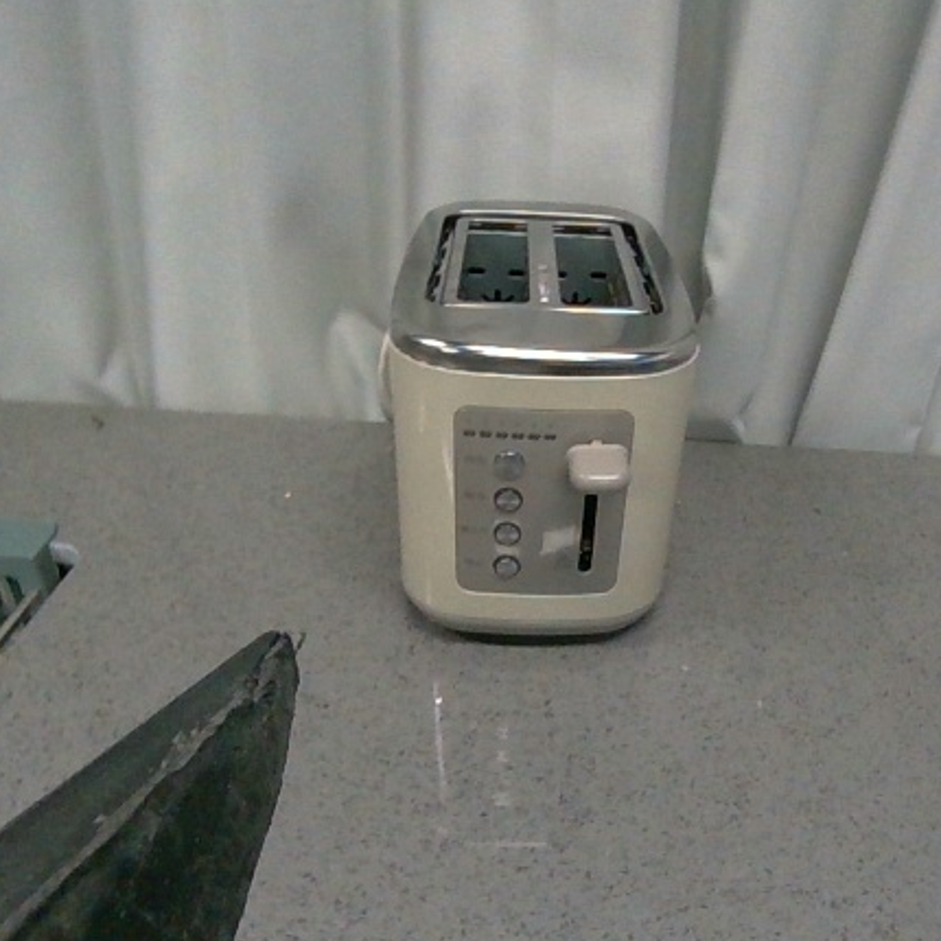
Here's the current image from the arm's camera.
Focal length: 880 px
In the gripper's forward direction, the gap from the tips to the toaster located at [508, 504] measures 0.289 m.
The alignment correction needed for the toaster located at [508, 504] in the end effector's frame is 0.036 m to the left and 0.151 m down.
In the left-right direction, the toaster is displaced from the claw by 0.036 m to the left.
